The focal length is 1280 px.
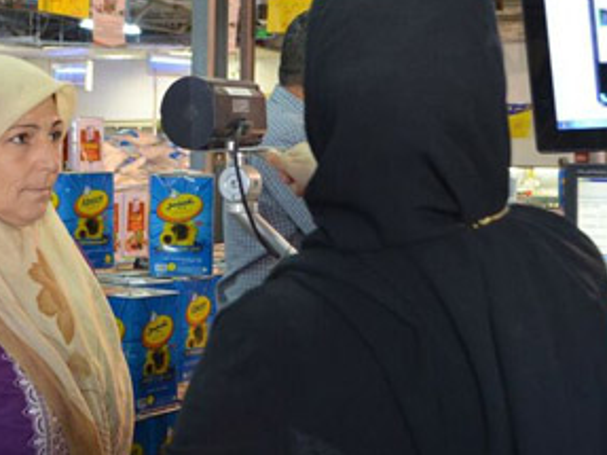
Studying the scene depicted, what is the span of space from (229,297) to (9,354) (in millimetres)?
1227

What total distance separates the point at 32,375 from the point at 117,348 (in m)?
0.35

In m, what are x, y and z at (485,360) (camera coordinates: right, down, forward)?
(0.16, 0.11, 1.11)

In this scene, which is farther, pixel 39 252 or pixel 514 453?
pixel 39 252

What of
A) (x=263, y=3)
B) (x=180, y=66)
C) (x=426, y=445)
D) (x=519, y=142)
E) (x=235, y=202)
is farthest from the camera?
(x=180, y=66)

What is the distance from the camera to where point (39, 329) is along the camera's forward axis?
2.20 m

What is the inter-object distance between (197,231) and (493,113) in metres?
2.45

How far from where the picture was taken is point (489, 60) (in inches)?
45.5

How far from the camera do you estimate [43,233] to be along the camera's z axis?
7.73 ft

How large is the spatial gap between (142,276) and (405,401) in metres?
2.60

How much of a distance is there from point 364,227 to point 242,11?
5.51 m

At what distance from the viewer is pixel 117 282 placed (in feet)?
11.3

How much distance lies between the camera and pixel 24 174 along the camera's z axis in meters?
2.21

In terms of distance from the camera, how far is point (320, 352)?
110 cm

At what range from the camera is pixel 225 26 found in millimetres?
3147

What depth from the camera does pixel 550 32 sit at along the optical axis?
87.9 inches

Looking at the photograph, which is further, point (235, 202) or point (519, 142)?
point (519, 142)

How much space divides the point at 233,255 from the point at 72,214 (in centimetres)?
76

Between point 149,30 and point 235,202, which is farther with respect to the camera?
point 149,30

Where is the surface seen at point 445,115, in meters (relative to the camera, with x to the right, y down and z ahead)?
(0.12, -0.10, 1.11)

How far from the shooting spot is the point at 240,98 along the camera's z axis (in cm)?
206

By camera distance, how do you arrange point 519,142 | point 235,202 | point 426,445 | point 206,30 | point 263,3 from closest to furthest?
point 426,445, point 235,202, point 206,30, point 519,142, point 263,3

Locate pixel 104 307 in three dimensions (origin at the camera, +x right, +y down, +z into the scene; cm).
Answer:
(-39, 16, 246)
